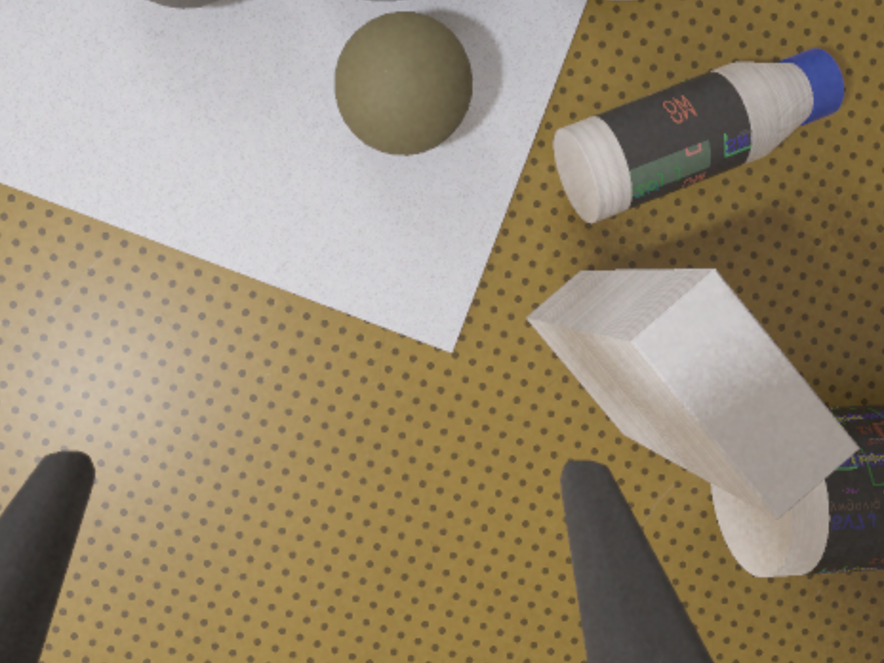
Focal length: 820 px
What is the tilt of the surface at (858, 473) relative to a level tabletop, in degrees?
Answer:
25
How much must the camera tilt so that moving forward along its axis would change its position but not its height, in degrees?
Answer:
82
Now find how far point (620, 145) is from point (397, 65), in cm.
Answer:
9.7
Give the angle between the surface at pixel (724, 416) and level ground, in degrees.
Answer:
0
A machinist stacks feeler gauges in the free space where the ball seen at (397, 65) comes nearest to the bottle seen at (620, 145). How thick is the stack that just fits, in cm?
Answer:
4.1
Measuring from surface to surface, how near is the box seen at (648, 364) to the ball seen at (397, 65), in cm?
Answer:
8.4
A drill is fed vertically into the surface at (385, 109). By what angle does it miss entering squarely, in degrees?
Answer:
37
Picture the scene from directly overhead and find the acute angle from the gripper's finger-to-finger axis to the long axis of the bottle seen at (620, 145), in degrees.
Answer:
22
